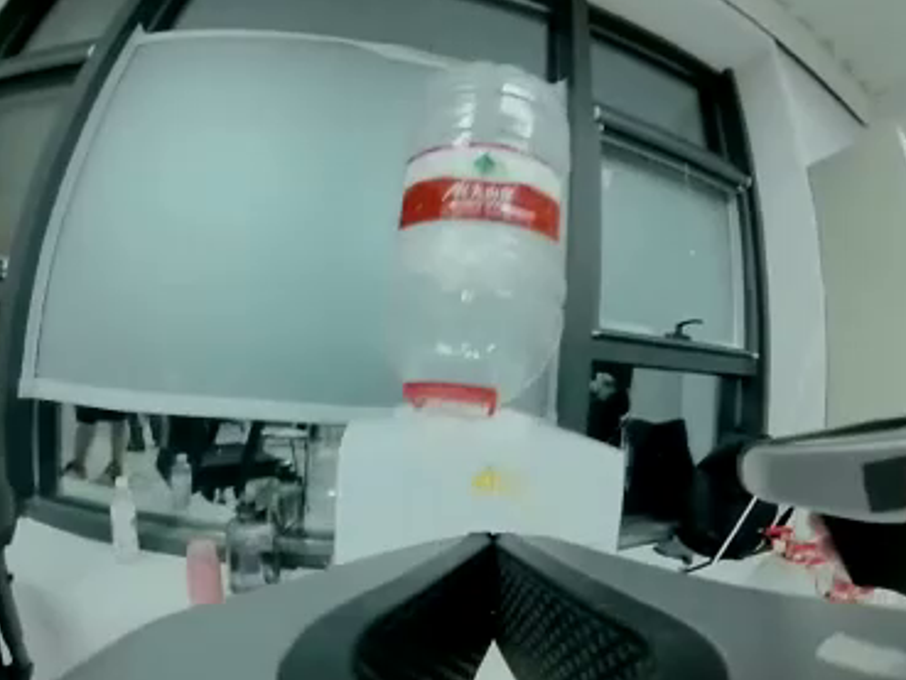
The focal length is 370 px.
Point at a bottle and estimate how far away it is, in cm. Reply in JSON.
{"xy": [482, 271], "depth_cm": 38.5}
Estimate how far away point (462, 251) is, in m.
0.383
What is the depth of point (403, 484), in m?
0.305
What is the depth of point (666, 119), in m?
1.384
